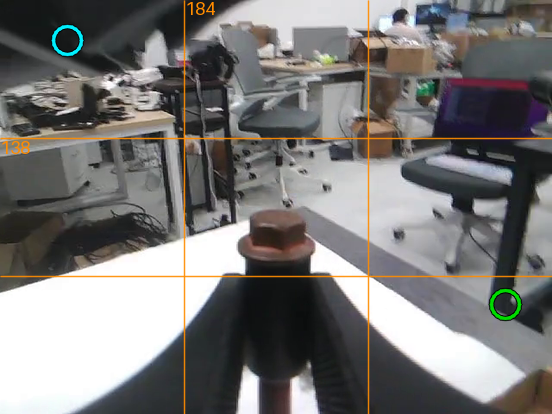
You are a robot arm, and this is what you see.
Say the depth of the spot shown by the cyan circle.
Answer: Roughly 5.0 inches from the viewpoint.
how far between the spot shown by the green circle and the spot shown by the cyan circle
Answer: I get 59.7 inches.
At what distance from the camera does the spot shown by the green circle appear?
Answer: About 53.2 inches.
